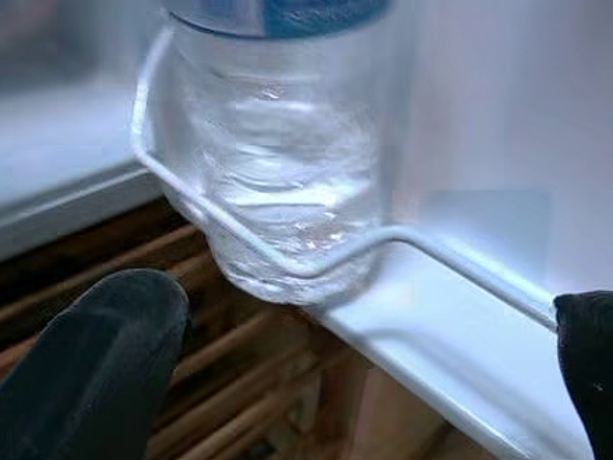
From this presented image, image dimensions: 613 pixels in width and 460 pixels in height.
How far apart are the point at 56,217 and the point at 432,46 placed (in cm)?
23.2

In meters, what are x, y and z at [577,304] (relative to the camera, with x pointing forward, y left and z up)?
(0.092, -0.045, -0.012)

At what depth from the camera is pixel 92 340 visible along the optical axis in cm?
6.9

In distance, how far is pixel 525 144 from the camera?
18.0 centimetres

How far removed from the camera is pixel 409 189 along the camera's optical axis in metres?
0.220

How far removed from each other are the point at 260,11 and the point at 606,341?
0.334 feet

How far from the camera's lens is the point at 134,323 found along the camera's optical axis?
7.8 cm

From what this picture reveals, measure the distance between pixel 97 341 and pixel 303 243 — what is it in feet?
0.405

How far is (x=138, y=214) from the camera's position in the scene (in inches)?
13.71

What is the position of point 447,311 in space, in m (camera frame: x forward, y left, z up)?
(0.192, -0.049, -0.028)

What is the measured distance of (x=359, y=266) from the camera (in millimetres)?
197

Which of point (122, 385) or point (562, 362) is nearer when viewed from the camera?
point (122, 385)

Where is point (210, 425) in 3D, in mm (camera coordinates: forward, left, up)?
(481, 83, -168)

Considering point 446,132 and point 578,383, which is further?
point 446,132

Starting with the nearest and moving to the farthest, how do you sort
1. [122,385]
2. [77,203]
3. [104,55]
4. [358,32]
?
1. [122,385]
2. [358,32]
3. [77,203]
4. [104,55]

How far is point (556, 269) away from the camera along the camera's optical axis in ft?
0.625

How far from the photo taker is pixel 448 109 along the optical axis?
19.1 centimetres

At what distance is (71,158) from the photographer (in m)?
0.351

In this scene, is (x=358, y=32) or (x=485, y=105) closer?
(x=358, y=32)

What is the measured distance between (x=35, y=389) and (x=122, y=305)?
0.063 feet

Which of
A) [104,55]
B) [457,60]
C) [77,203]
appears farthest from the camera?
[104,55]

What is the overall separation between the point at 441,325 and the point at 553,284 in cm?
4.3

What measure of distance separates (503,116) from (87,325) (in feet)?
0.492
